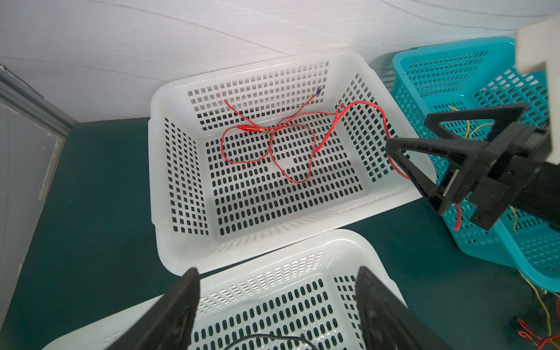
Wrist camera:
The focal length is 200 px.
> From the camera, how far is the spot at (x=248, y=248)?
21.1 centimetres
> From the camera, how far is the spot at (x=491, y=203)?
14.9 centimetres
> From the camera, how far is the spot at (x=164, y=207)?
23.0 centimetres
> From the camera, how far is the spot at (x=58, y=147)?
38.9 centimetres
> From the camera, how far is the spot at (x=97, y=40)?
28.6 centimetres
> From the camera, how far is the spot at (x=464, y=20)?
32.8 centimetres
